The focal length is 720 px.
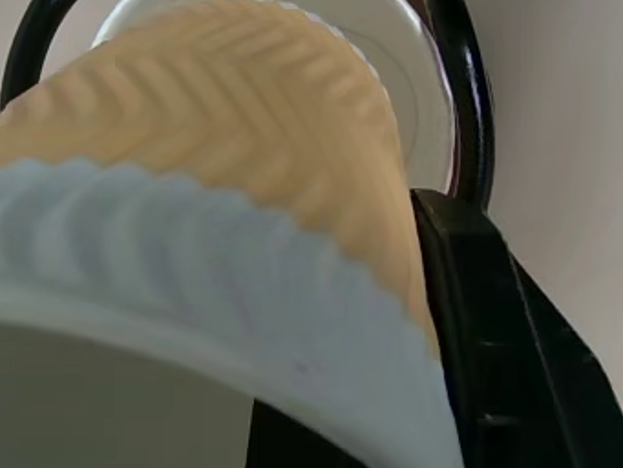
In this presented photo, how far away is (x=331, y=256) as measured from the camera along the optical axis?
2.61 inches

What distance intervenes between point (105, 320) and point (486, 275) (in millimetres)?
39

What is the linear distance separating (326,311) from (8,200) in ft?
0.090

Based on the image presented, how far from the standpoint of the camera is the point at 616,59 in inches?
9.12

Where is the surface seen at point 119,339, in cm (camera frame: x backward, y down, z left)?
(-5.2, 0.7, 1.4)

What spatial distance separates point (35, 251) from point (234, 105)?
0.028 meters

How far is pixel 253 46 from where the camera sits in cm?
8.9

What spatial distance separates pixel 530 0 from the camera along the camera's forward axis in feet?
0.759

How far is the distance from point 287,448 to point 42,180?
0.099 feet

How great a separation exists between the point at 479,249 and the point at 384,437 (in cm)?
2.4

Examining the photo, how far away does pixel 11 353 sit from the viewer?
85 millimetres

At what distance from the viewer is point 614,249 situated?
0.245 metres

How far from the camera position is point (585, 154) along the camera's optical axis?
0.787 feet

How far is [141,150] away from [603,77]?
0.208 meters

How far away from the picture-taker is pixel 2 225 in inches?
2.19

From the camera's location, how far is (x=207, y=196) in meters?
0.062

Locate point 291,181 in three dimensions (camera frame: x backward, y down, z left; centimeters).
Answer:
(-7.0, -0.5, 0.2)

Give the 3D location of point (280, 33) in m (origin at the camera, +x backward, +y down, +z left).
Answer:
(-0.098, -0.028, 0.004)
